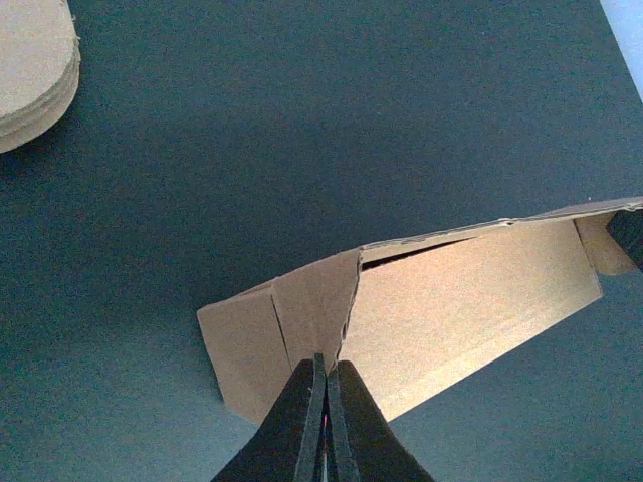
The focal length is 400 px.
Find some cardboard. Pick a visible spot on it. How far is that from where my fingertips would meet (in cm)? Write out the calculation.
Where the fingertips would meet: at (324, 380), depth ≈ 9.6 cm
Cardboard: at (425, 308), depth ≈ 14.0 cm
Ahead = object depth − fingertip depth = 14.0 − 9.6 = 4.4 cm
Right of the fingertips ≈ 3.6 cm
Down from the fingertips ≈ -1.0 cm
Straight-line distance = √(ahead² + right² + down²) = √(4.4² + 3.6² + (-1.0)²) = 5.8 cm
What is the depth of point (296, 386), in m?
0.077
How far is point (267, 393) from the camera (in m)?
0.142
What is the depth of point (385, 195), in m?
0.273
